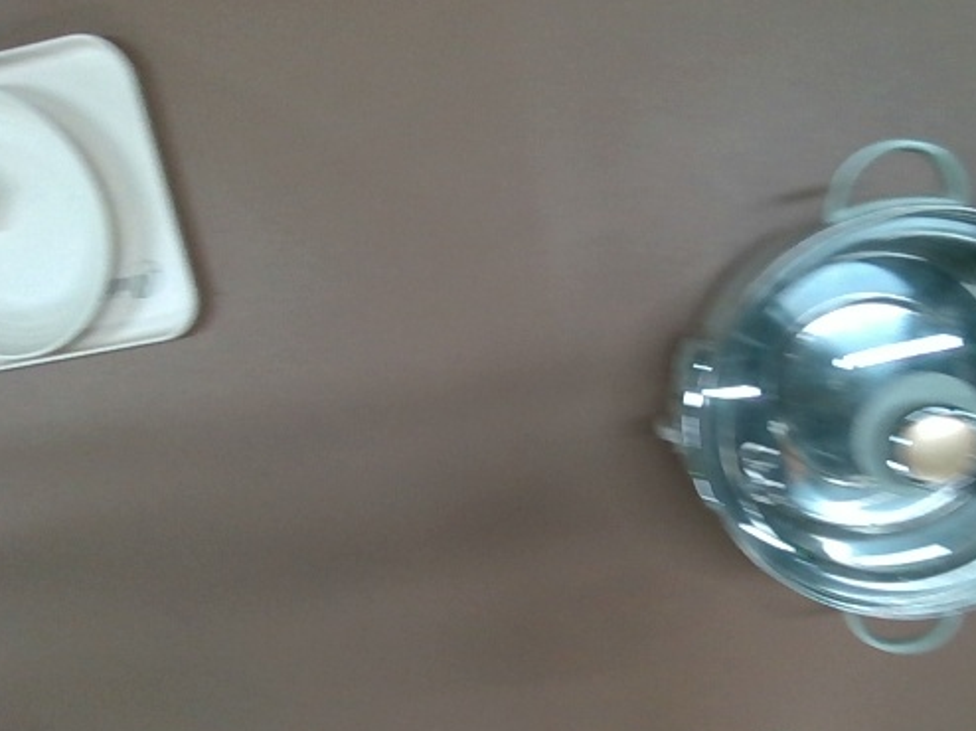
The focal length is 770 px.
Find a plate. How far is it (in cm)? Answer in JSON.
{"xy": [26, 277], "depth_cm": 60.4}
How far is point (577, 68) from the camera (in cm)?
52.7
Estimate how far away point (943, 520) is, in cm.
51.3
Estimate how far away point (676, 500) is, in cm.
60.6
